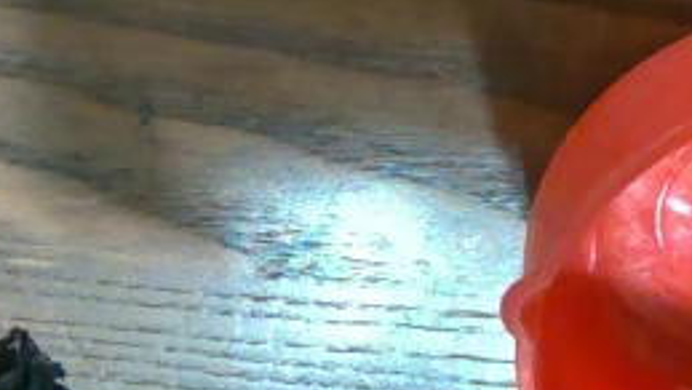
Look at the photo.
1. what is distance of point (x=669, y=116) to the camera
about 8.5cm
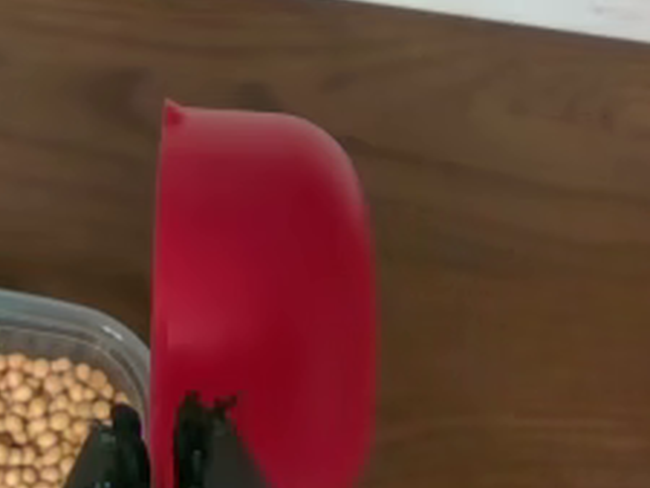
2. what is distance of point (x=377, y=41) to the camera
about 53.9cm
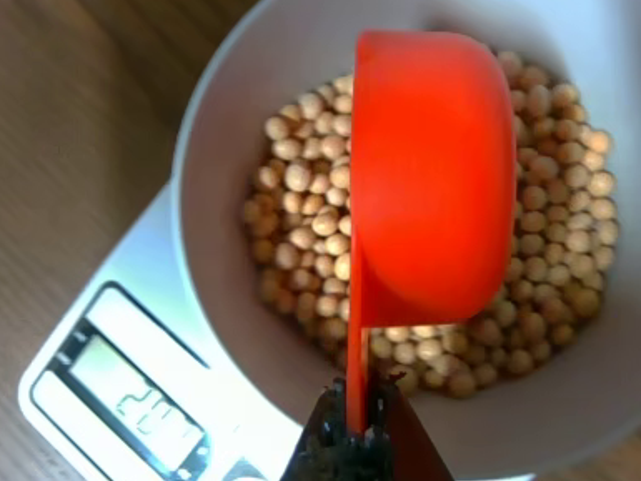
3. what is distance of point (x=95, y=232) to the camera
about 21.7cm
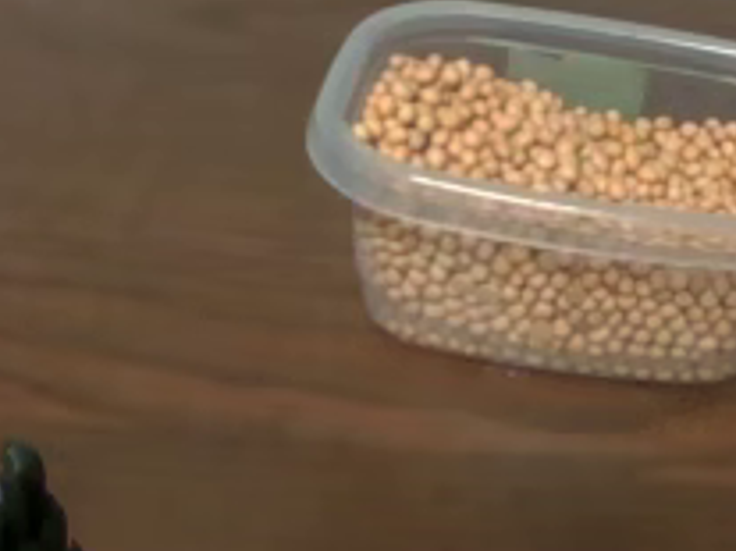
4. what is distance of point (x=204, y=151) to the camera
about 44.2cm
